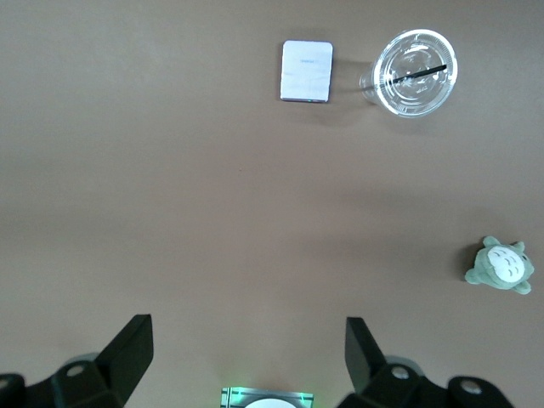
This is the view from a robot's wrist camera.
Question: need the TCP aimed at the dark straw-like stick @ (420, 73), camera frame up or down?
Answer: Up

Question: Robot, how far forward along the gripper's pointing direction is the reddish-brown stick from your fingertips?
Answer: I can't find the reddish-brown stick in this picture.

